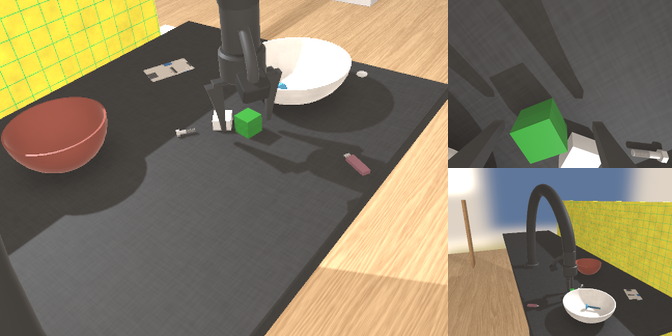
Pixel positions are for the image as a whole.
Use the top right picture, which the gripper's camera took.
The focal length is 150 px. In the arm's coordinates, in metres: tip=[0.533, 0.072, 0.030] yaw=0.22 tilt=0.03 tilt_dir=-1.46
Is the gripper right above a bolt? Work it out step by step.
Bolt: pixel (656, 154)
Spot straight below the gripper: (550, 112)
Error right in the image ~ 0.091 m
Error up in the image ~ -0.037 m
Image right, in the arm's axes = (cos(yaw), sin(yaw)) = (cos(0.22), sin(0.22)) = (0.976, 0.218)
Image up, in the arm's axes = (-sin(yaw), cos(yaw)) = (-0.218, 0.976)
Move = error right * image right + error up * image up = 0.091 * (0.976, 0.218) + (-0.037) * (-0.218, 0.976) = (0.097, -0.016) m
New position = tip + move = (0.533, 0.072) + (0.097, -0.016) = (0.630, 0.056) m
Length of the move = sqrt(0.097**2 + (-0.016)**2) = 0.098 m
Lined up (within 0.02 m)? 0.098 >= 0.02, so no
